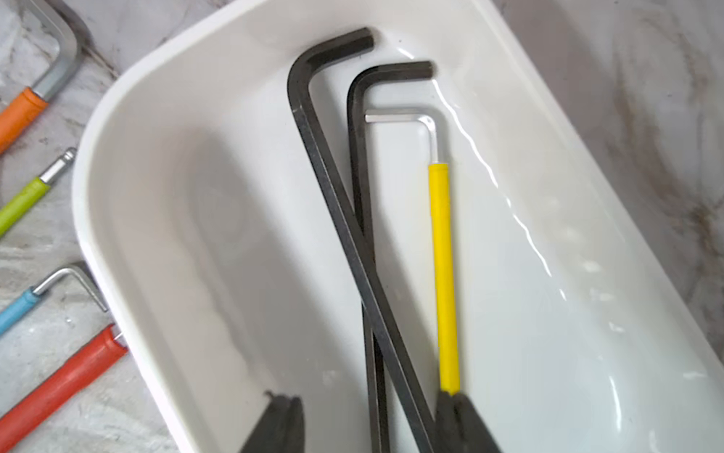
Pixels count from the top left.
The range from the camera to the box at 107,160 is 6.8 in.
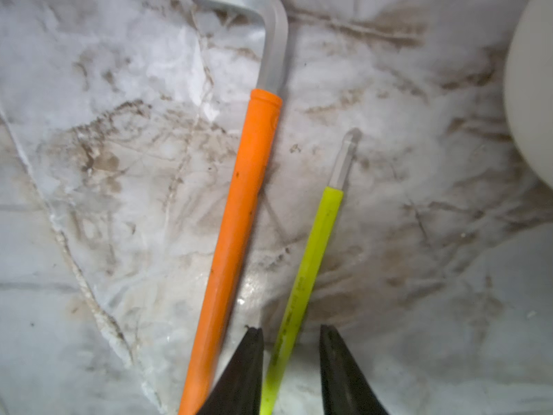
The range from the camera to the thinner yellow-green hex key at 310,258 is 3.5 in.
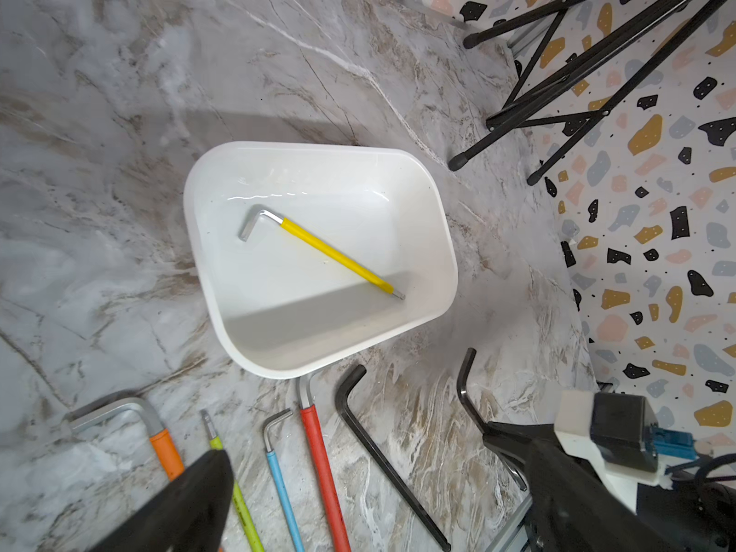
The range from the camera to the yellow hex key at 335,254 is 12.4 in.
